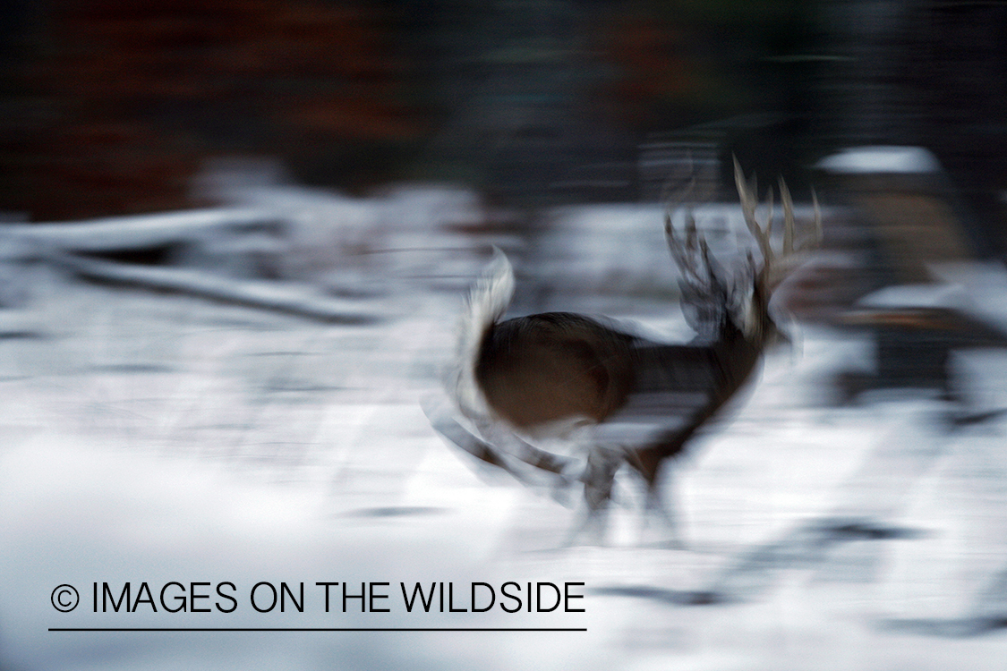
[request] How far away does the white-tailed buck sit from the point where this was shot? Tell me briefly.
[reply] 2.99 m or so.
